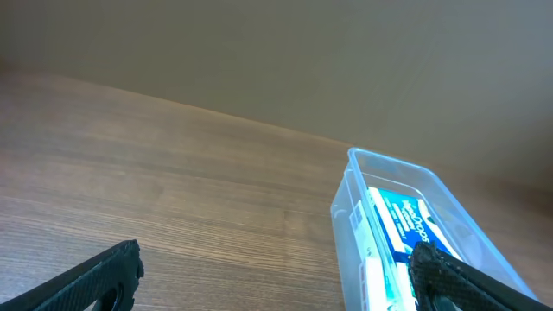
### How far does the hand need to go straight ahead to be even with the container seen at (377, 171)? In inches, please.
10.7 inches.

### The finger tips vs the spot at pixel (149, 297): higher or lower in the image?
Higher.

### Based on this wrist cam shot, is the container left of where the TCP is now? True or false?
False.

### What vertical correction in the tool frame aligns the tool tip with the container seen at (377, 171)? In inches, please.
Down by 4.7 inches.

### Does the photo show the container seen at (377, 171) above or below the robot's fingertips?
Above.

